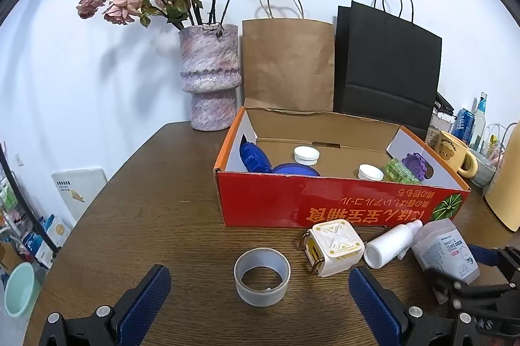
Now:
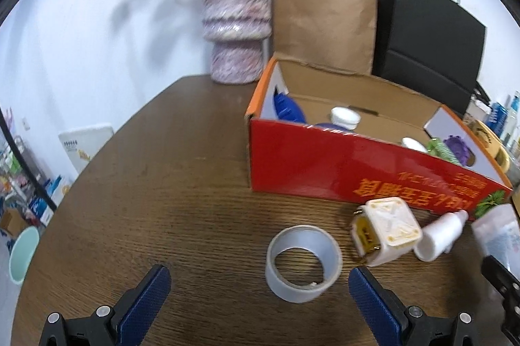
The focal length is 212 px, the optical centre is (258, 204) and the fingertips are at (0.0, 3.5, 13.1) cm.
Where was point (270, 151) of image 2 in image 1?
[234, 195]
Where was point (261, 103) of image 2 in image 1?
[227, 156]
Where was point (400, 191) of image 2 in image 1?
[347, 214]
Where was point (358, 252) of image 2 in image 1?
[312, 266]
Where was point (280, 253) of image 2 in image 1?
[247, 271]
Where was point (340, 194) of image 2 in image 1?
[297, 222]
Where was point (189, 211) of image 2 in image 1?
[177, 244]
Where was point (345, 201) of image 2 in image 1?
[301, 227]
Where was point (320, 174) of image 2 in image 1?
[278, 208]
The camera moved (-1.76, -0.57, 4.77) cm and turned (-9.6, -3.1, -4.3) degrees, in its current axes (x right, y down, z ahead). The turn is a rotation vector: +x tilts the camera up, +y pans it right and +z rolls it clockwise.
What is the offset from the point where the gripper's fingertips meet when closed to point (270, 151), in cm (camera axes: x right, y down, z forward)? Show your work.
Same point in image 1: (234, 195)
Lens distortion: small
Corrected for the turn = (234, 195) rotated by (9.6, 3.1, 4.3) degrees = (247, 158)
Shift in x = 247 − 270 = -23 px
Pixels from centre = 247 − 258 = -11 px
Depth = (focal length × move right − pixels from centre × move ahead) ÷ shift = (212 × (-1.76) − (-11) × 4.77) ÷ (-23) = (-373.12 − (-52.47)) ÷ (-23) = -320.65 ÷ (-23) = 13.9 cm
Right of the camera = (x − centre x) × depth ÷ focal length = (270 − 258) × 13.9 ÷ 212 = 0.8 cm
Down from the camera = (y − centre y) × depth ÷ focal length = (151 − 204) × 13.9 ÷ 212 = -3.5 cm
Offset = (right, down, depth) − fingertips = (0.8, -3.5, 13.9) − (0.0, 3.5, 13.1) = (0.8, -7.0, 0.8) cm
Would the fingertips close on that exact spot? no
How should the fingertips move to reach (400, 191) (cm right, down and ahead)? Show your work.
Same point in image 1: (347, 214)
Lens distortion: too large to triangulate
Depth by eye ≈ 14.9 cm
Right of the camera ≈ 12.0 cm
Down from the camera ≈ -1.1 cm
Offset = (right, down, depth) − fingertips = (12.0, -1.1, 14.9) − (0.0, 3.5, 13.1) = (12.0, -4.6, 1.8) cm
Would the fingertips close on that exact spot? no
